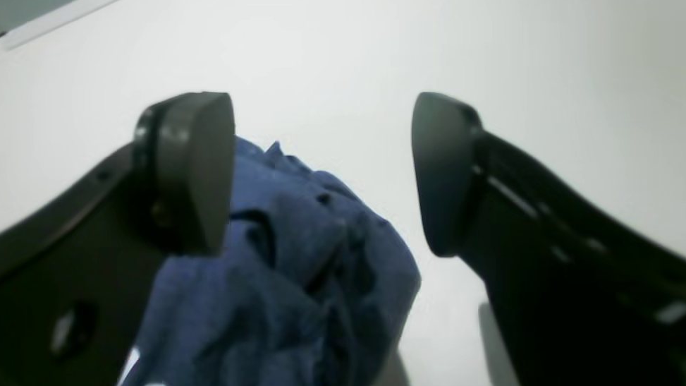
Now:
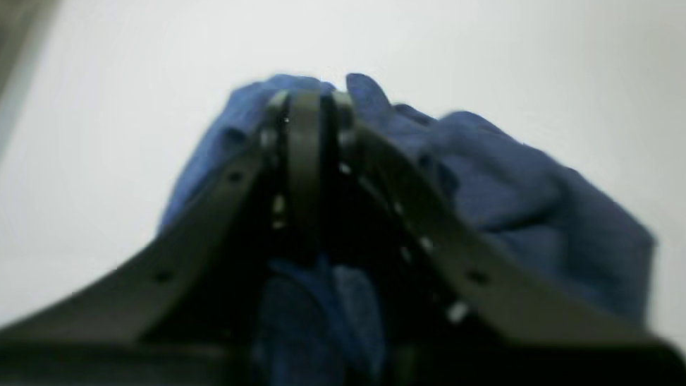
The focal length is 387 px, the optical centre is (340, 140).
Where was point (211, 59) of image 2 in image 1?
[109, 119]
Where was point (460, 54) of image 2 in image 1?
[295, 108]
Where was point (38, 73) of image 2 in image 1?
out of view
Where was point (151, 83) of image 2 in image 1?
[52, 141]
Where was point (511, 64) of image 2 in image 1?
[326, 114]
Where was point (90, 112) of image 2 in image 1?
out of view
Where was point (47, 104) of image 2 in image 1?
out of view
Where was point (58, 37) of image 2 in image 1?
out of view
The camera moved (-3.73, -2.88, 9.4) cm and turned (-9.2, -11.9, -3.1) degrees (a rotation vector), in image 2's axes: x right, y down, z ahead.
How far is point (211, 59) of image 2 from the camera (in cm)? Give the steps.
Same point in image 1: (109, 119)
Lens distortion: small
Without the rotation = (109, 119) rotated by (9.2, 11.9, 3.1) degrees = (206, 51)
Parallax in y = 51 − 59 = -8 px, too small to triangulate
Depth by eye ≈ 32.0 cm
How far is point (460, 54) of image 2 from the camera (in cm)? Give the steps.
Same point in image 1: (295, 108)
Lens distortion: small
Without the rotation = (295, 108) rotated by (9.2, 11.9, 3.1) degrees = (379, 44)
Parallax in x = 379 − 460 = -81 px
Pixels from centre = 379 − 340 = 39 px
Depth = (focal length × move right − pixels from centre × move ahead) ÷ parallax = (387 × (-3.73) − 39 × 9.4) ÷ (-81) = (-1443.51 − 366.6) ÷ (-81) = -1810.11 ÷ (-81) = 22.3 cm
